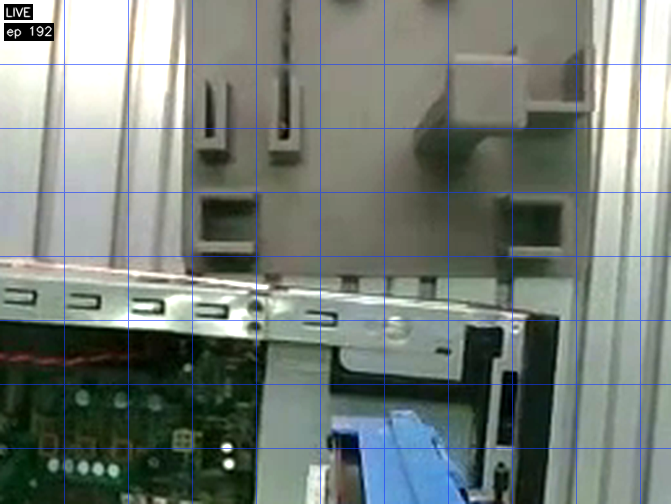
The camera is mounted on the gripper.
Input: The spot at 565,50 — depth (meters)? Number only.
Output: 0.525
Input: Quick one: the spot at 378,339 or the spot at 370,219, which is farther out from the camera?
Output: spot at 370,219
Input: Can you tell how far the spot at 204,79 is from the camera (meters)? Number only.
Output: 0.526
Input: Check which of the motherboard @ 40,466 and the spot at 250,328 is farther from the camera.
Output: motherboard @ 40,466
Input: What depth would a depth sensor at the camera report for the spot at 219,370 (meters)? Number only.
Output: 0.515
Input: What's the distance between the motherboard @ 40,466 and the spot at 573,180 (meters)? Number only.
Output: 0.305
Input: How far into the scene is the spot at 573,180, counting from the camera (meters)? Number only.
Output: 0.527
